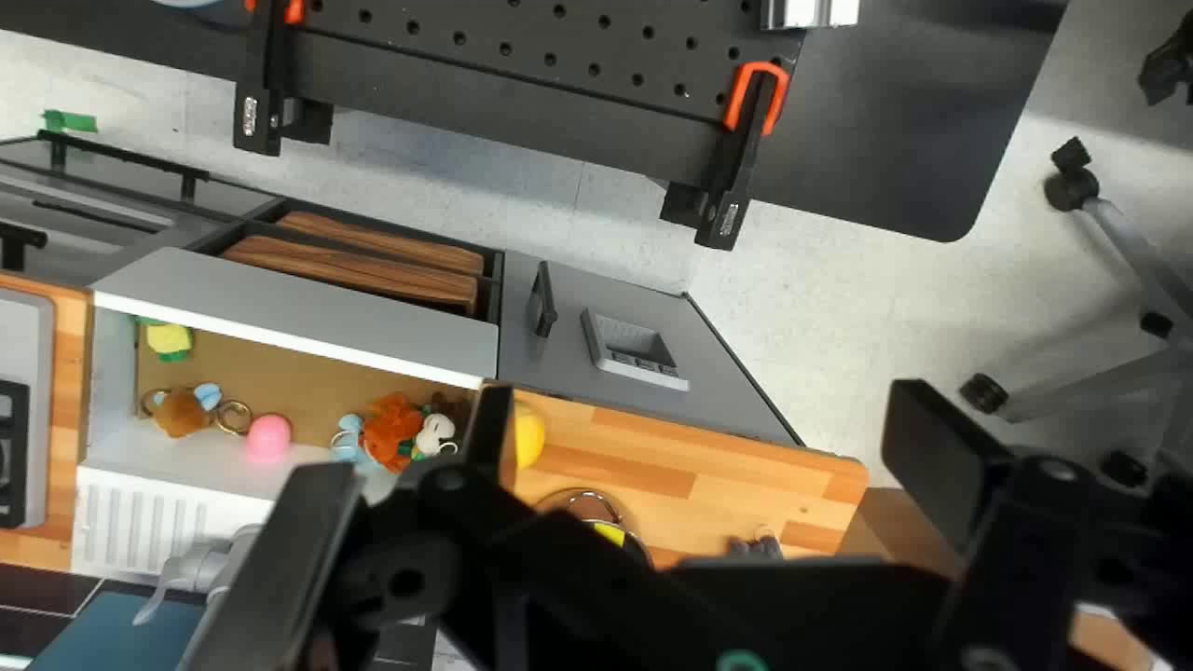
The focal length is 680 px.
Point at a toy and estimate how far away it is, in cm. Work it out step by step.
Position in the image: (180, 408)
Endpoints: (180, 388), (186, 435)
Span in the image = √((186 - 180)² + (435 - 388)²) = 47 px
Physical span ≈ 4.6 cm
Depth = focal length · physical span / span in the image = 680 · 4.6 / 47 = 66.6 cm
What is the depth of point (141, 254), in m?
0.66
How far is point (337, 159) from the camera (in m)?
1.04
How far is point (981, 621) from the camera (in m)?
0.08
